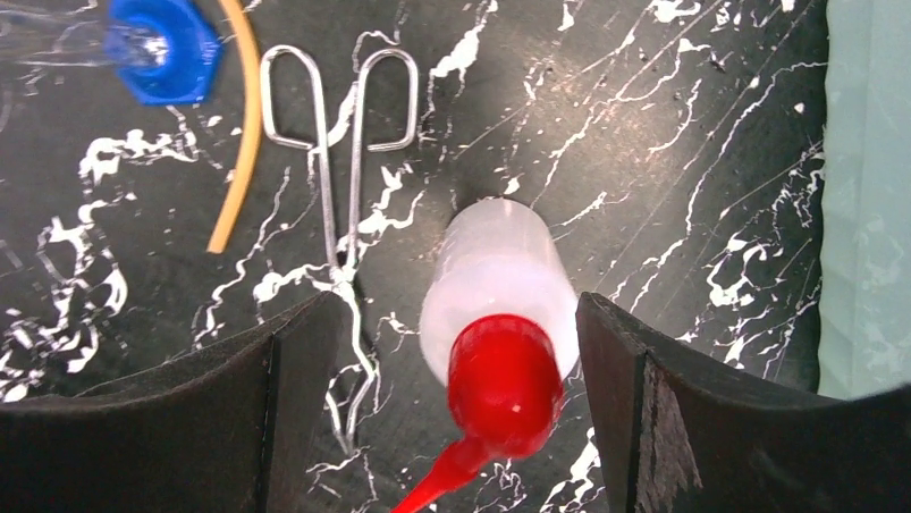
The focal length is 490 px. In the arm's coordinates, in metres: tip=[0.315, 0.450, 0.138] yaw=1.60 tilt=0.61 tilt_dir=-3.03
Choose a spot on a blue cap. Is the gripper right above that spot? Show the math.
Blue cap: at (175, 82)
Going straight down, the gripper lands at: (459, 287)
Gap right in the picture ≈ -0.144 m
Gap up in the picture ≈ 0.070 m
Picture right, in the arm's axes = (cos(yaw), sin(yaw)) = (cos(1.60), sin(1.60)) = (-0.029, 1.000)
Picture up, in the arm's axes = (-sin(yaw), cos(yaw)) = (-1.000, -0.029)
Move = gap right × picture right + gap up × picture up = -0.144 × (-0.029, 1.000) + 0.070 × (-1.000, -0.029) = (-0.066, -0.146) m
Target = tip + move = (0.315, 0.450) + (-0.066, -0.146) = (0.249, 0.304) m
Distance to move = √((-0.066)² + (-0.146)²) = 0.160 m
Lined up (within 0.02 m)? 0.160 ≥ 0.02, so no
